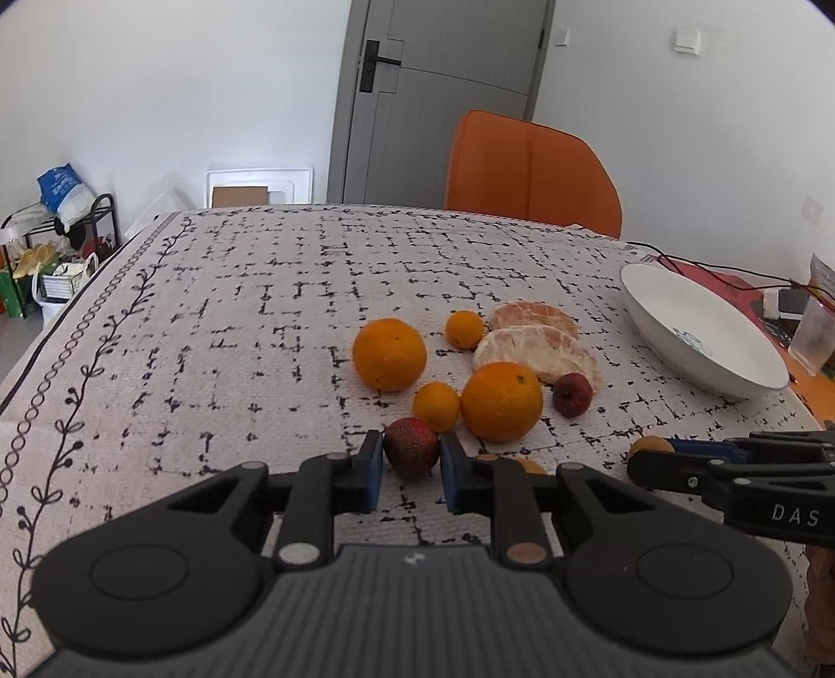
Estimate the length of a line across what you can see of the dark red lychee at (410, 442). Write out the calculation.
Physical size ≈ 2.7 cm
Opposite edges: (399, 418), (427, 476)
Apparent size = √((427 − 399)² + (476 − 418)²) = 64 px
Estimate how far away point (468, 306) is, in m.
0.286
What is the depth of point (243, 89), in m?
1.185
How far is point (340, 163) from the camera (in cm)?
147.9
